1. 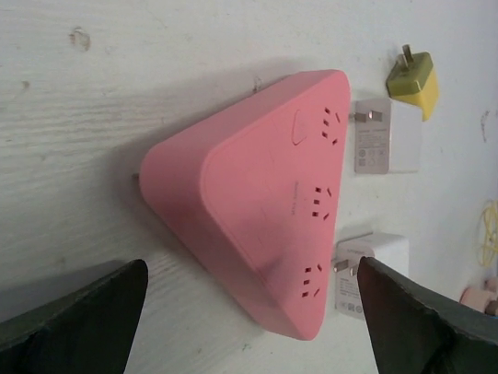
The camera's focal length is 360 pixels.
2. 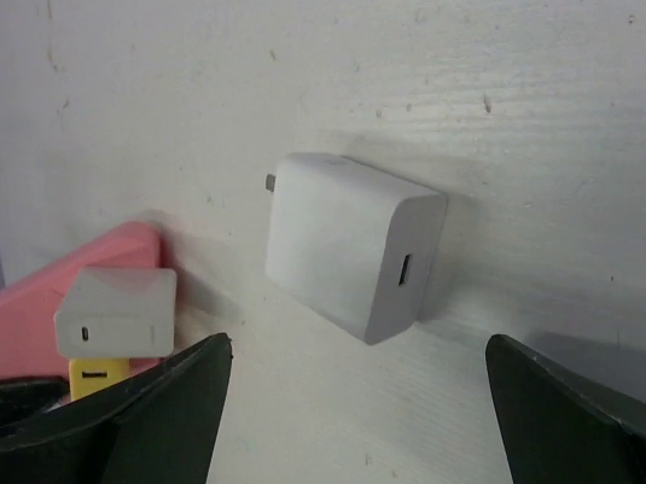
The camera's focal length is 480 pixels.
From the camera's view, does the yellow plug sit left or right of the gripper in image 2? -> left
